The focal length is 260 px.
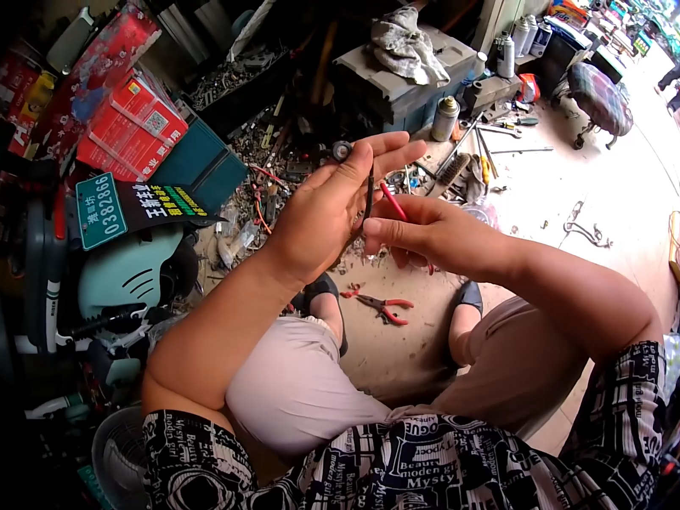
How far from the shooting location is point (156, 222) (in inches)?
14.94

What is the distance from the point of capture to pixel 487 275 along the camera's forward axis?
0.629ft

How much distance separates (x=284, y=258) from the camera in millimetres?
184

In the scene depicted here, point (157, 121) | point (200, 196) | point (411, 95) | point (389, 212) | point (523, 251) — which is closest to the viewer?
point (523, 251)

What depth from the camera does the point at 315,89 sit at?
2.296ft

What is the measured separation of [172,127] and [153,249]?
0.872ft

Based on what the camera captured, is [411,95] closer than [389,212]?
No

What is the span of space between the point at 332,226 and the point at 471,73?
779mm

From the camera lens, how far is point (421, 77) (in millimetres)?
451

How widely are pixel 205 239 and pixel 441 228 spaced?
2.665 feet

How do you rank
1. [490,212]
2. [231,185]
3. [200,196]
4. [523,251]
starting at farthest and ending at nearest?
[231,185] > [200,196] > [490,212] > [523,251]

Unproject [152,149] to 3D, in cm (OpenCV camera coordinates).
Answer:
(-40.8, -21.9, 42.1)

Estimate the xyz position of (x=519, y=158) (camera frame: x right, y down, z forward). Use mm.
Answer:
(583, -311, 666)

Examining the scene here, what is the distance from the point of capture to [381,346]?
2.187 feet

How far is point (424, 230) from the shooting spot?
0.198m

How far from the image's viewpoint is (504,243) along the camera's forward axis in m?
0.180

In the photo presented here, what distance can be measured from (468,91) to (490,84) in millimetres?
86

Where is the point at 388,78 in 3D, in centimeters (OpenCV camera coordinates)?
(9.9, -38.0, 46.3)

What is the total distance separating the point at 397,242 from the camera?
8.21 inches

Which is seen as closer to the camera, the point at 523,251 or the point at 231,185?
the point at 523,251

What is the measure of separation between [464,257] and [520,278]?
5.7cm

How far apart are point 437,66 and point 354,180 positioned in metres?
0.494

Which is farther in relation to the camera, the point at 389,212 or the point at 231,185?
the point at 231,185
